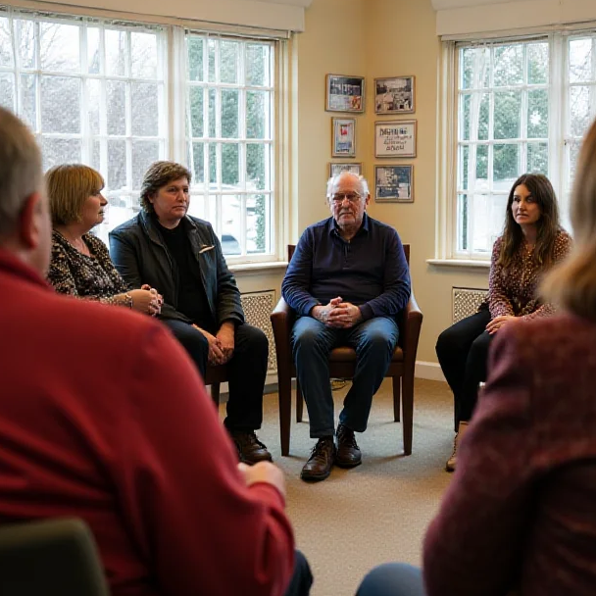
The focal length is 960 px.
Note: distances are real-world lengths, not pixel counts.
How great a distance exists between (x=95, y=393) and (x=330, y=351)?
314 cm

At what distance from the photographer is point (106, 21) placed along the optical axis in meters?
4.97

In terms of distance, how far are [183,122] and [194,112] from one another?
0.13 m

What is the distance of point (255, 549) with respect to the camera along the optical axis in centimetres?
117

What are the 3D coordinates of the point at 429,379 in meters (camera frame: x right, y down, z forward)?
(0.82, 0.51, 5.92)

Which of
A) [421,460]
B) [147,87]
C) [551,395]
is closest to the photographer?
[551,395]

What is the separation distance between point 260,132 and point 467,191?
129 centimetres

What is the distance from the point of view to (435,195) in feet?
18.9

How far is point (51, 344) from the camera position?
109cm

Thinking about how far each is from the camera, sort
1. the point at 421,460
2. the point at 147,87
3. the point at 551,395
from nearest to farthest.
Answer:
1. the point at 551,395
2. the point at 421,460
3. the point at 147,87

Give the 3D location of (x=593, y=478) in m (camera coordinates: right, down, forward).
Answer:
(0.33, 0.20, 1.05)

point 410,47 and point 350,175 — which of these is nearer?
point 350,175

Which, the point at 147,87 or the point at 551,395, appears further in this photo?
the point at 147,87

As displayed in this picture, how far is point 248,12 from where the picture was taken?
211 inches

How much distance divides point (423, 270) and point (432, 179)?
55cm

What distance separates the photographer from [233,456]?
1.20m

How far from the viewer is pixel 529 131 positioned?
5477 millimetres

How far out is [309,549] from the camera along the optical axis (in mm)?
3274

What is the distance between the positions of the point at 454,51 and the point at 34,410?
504 centimetres

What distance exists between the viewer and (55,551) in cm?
97

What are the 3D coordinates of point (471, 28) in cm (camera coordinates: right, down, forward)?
(100, -155, 548)

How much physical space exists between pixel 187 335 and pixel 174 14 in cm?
199
